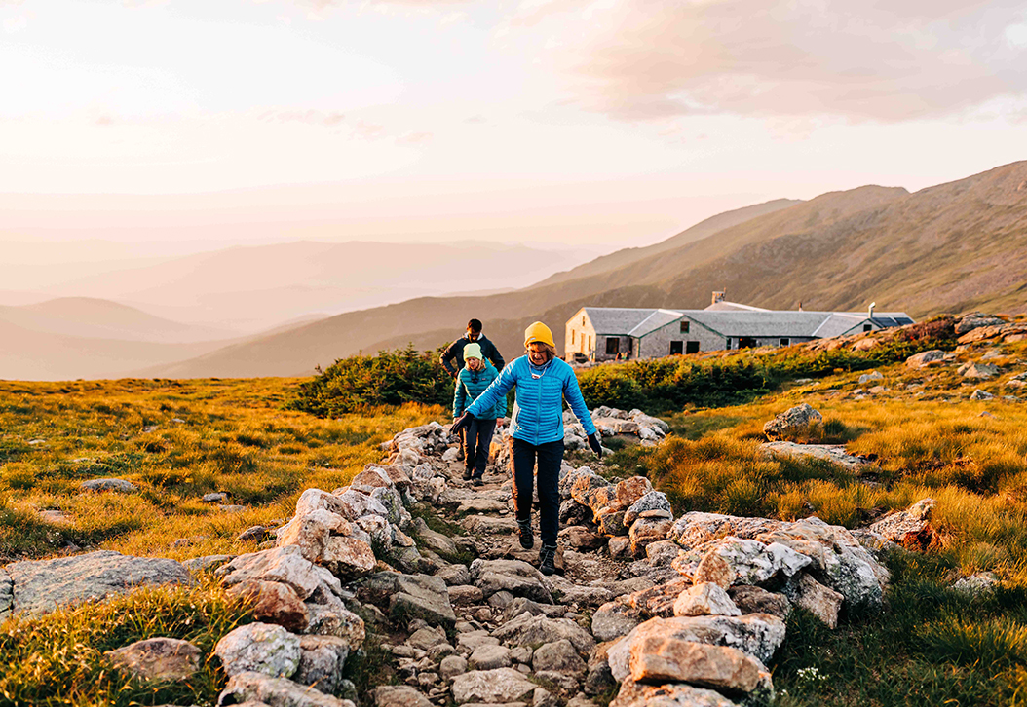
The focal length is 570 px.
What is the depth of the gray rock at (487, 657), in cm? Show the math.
Opposite edges: (468, 659), (508, 654)
True size ~ 32.4 cm
Size in the image = sqrt((508 - 468)**2 + (659 - 654)**2) = 40 px
Depth = focal length * true size / size in the image = 570 * 32.4 / 40 = 461.7 cm
